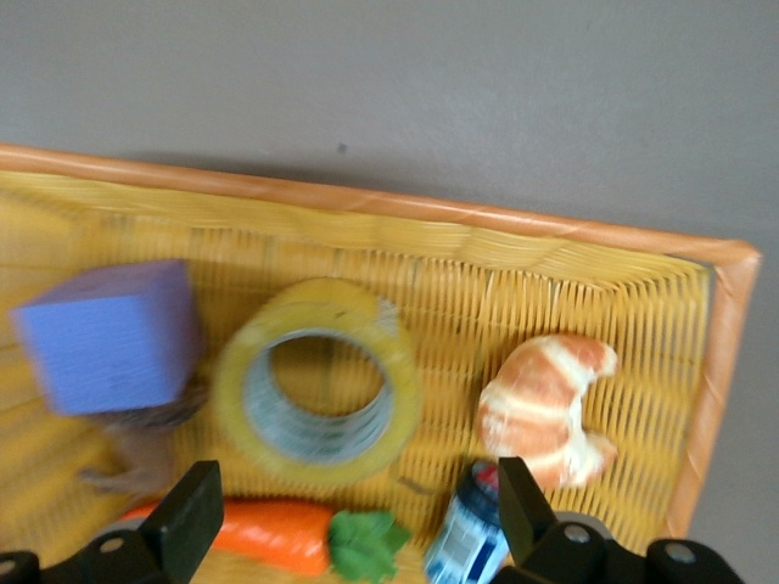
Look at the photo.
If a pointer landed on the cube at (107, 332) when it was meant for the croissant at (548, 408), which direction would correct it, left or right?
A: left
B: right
B: right

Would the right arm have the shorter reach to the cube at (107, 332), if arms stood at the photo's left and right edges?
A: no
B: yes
A: no

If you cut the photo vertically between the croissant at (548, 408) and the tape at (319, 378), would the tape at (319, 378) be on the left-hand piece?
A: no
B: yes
B: yes

